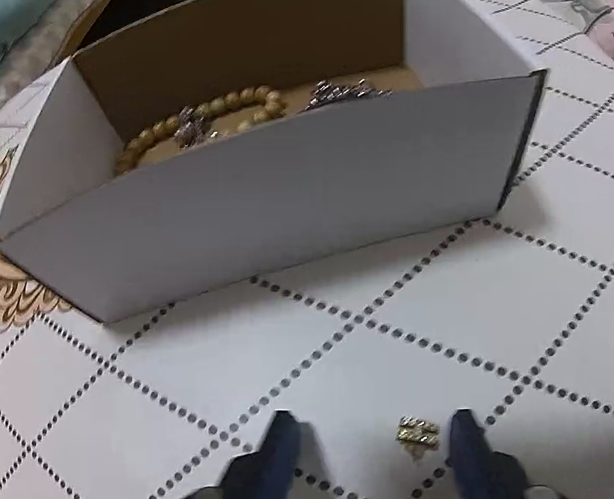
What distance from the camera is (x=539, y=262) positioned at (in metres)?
0.14

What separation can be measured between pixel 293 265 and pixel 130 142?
13.1 cm

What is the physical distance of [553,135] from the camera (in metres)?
0.17

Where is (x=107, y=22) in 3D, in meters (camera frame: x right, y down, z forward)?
(-1.013, -1.142, 1.581)

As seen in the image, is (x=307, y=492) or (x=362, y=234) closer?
(x=307, y=492)

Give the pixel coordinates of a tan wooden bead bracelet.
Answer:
[211, 121]

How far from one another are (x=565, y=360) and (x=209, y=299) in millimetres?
137

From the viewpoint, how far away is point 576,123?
17.5cm

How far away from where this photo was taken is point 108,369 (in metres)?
0.15

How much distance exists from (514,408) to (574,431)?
24 mm

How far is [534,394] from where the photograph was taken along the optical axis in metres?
0.11

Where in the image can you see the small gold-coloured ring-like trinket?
[419,432]

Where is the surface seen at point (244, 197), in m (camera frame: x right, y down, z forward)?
(-0.019, -0.016, 0.119)

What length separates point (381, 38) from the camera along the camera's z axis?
199 mm

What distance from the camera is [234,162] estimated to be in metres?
0.11

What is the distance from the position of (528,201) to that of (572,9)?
0.87 m

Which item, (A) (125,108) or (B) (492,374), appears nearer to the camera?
(B) (492,374)

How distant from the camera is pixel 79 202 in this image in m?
0.10

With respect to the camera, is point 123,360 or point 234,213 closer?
point 234,213
